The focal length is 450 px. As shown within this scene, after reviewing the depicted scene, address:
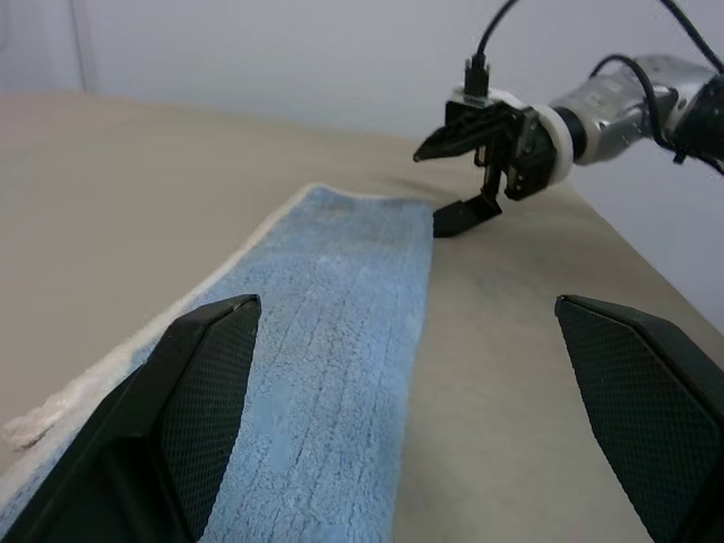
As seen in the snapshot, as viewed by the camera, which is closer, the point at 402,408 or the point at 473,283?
the point at 402,408

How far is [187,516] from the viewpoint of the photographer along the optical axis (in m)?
0.07

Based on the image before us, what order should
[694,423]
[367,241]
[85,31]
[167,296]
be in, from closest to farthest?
[694,423] < [167,296] < [367,241] < [85,31]

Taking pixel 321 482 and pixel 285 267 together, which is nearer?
pixel 321 482

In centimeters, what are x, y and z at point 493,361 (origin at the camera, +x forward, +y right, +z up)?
(21.2, 6.3, -4.2)

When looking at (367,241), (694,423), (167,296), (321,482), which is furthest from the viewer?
(367,241)

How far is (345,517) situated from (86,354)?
0.412 feet

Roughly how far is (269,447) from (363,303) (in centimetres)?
10.0

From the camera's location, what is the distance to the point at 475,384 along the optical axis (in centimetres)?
19.7

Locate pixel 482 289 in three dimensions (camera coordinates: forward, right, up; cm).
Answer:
(27.2, 7.4, -0.9)

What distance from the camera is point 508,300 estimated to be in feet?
0.86

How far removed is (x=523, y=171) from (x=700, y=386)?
26.9 cm

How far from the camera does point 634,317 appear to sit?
0.08 meters

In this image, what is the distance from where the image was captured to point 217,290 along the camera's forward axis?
0.23 m

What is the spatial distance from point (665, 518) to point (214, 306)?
3.36 inches

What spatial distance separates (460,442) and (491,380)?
4.1 centimetres

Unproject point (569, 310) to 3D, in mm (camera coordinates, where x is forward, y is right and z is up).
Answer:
(99, 46, -8)

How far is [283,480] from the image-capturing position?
14.3cm

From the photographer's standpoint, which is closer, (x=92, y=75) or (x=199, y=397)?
(x=199, y=397)

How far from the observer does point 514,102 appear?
12.95 inches

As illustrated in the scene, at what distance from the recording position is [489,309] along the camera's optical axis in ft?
0.83

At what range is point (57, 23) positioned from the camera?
0.68 meters
